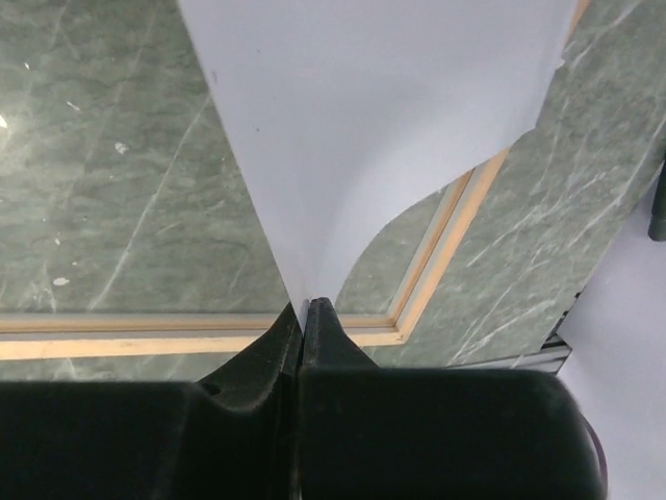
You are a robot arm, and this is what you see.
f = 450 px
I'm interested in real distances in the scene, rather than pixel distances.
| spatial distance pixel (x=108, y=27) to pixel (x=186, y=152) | 72 mm. |
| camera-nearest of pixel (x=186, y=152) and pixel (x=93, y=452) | Pixel (x=93, y=452). |
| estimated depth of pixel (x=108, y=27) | 209 mm. |
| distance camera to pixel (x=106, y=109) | 228 mm. |
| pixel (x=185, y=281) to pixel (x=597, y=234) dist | 414 mm. |
